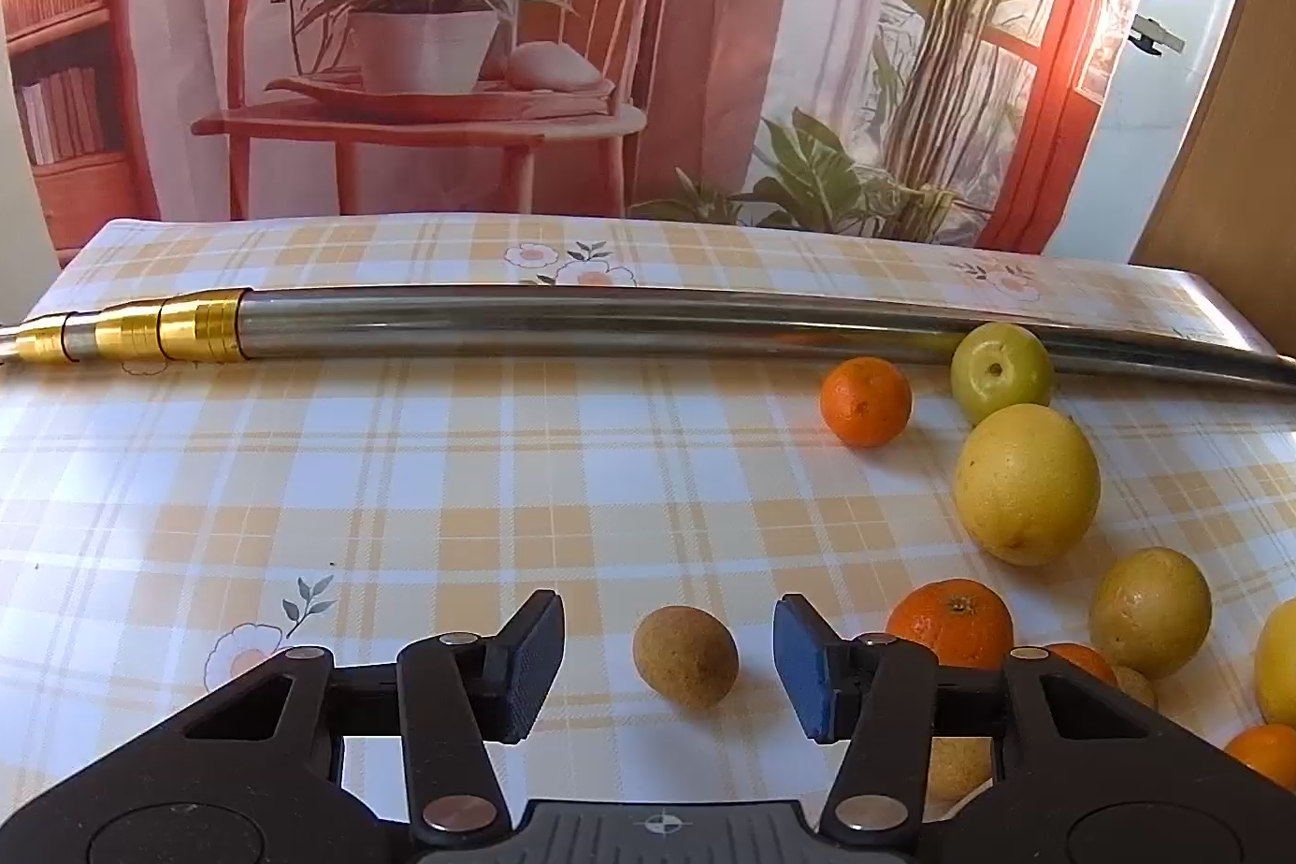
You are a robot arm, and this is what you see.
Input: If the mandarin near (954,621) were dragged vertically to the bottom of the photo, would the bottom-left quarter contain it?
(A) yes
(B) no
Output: B
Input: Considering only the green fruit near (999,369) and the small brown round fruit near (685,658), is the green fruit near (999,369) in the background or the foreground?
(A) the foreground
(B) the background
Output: B
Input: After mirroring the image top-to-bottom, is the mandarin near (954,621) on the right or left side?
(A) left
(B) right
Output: B
